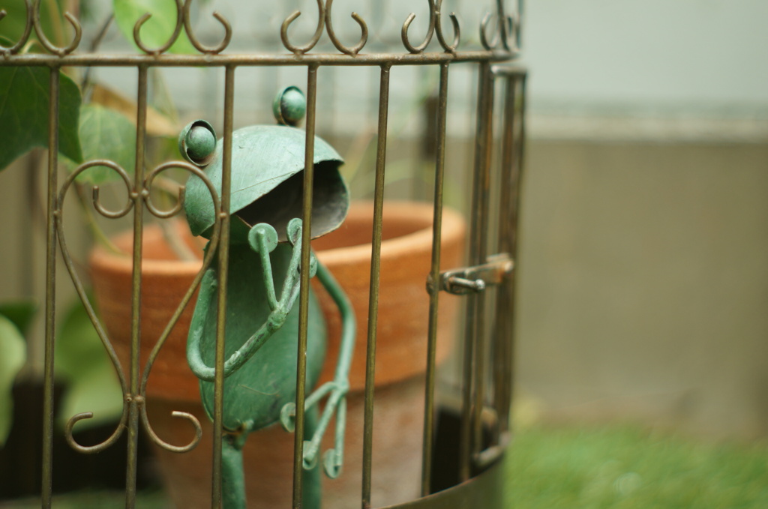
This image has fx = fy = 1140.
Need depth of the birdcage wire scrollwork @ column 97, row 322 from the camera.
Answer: 37.1cm or so.
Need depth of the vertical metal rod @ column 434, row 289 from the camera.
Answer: 41.0cm or so.
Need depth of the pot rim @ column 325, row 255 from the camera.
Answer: 46.0cm or so.
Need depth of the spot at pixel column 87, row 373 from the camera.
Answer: 54.4cm or so.
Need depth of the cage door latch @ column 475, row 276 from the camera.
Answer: 43.7cm or so.
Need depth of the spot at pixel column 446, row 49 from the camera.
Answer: 39.4cm or so.
